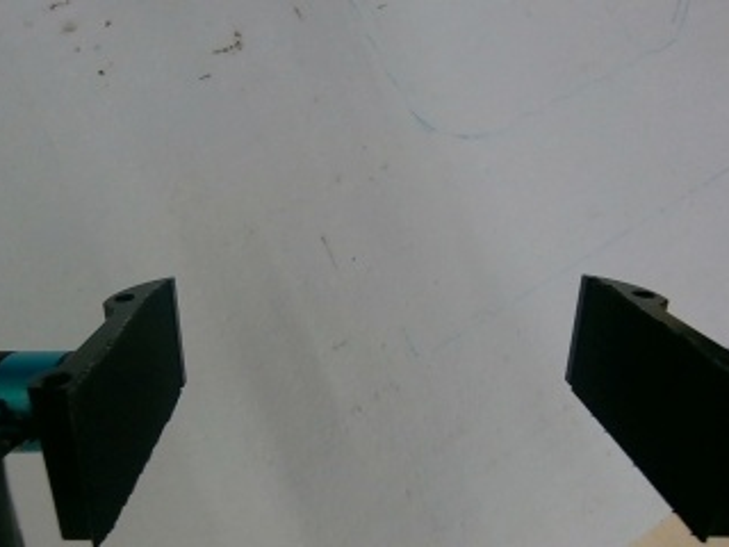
the camera and point (440, 390) less than 17 centimetres apart? Yes or no?

No.

What's the as-the-crow-flies distance from point (629, 247) to point (440, 390)?

11.8 centimetres.

Point (247, 26) nearer to the lens than point (76, 340)? Yes or no?

No.

Hey, which is nearer the camera, point (310, 456) or point (629, 247)?

Point (310, 456).

